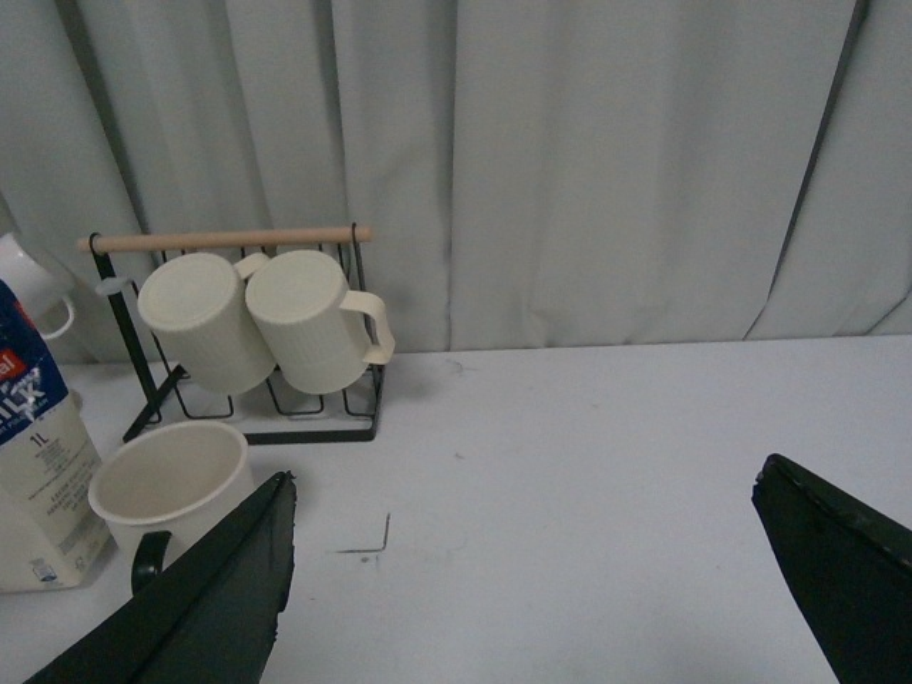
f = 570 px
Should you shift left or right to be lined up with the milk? left
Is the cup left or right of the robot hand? left
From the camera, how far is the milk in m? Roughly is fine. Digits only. 0.33
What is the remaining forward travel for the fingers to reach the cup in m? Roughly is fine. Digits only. 0.22
